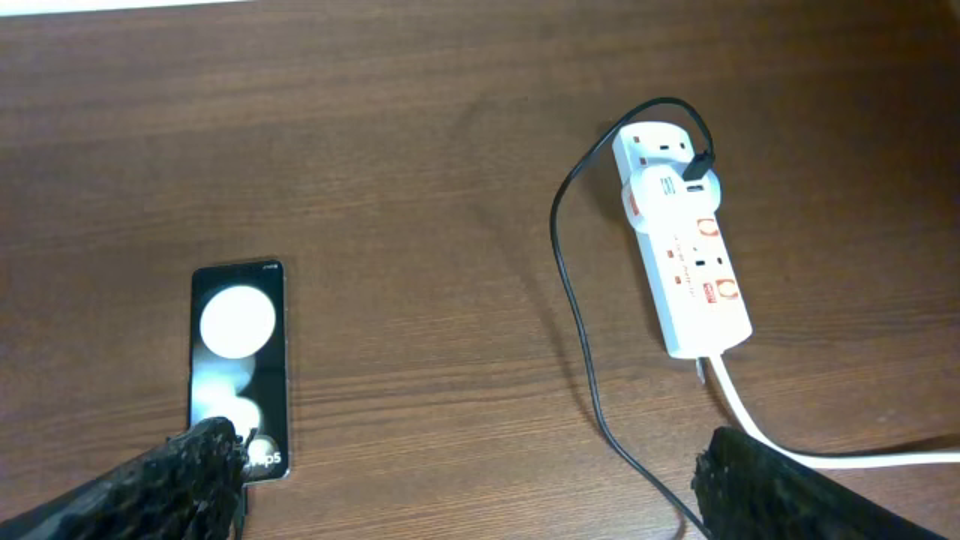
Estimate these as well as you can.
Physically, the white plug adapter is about 0.210 metres in length.
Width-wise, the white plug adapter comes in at 0.068 metres.
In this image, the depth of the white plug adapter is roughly 0.375 metres.
